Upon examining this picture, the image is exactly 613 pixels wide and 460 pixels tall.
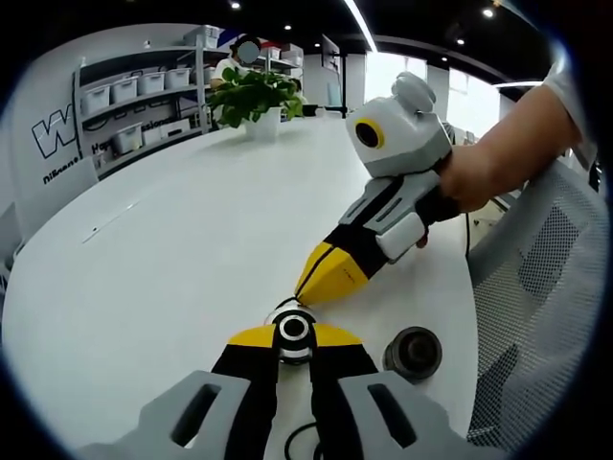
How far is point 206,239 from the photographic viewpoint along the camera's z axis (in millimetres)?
230

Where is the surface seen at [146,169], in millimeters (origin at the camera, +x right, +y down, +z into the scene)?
(-574, -238, 556)

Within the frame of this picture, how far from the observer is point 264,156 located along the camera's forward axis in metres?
0.51

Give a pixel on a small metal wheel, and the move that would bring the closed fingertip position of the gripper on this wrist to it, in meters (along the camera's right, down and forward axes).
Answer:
[294,329], offset (-0.009, 0.004, 0.008)

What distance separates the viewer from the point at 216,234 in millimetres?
237

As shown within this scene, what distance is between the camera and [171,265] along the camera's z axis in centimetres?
19.2

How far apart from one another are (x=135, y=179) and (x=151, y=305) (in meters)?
0.56

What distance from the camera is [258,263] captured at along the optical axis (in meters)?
0.20

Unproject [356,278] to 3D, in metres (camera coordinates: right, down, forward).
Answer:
(0.035, 0.029, 0.126)

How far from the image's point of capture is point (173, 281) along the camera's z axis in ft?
0.57

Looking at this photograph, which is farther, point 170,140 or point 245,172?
point 170,140

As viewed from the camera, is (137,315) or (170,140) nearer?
(137,315)

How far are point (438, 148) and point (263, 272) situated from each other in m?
0.18

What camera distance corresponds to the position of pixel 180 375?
102 mm

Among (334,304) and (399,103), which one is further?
(334,304)

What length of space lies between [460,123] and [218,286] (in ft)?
19.17

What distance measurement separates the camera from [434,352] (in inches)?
3.92

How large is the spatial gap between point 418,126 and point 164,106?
3035 millimetres
